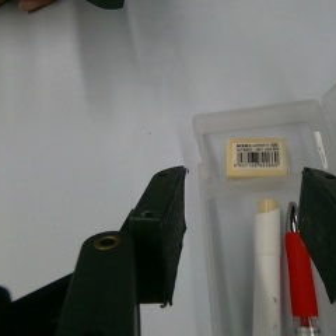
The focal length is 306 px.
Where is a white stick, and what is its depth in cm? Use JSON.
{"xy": [269, 258], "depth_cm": 14.9}
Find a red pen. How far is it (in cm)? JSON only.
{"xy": [301, 276], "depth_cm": 14.3}
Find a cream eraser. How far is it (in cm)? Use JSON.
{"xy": [256, 156], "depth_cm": 16.4}
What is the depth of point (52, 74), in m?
0.217
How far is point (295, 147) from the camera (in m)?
0.180
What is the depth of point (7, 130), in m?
0.201
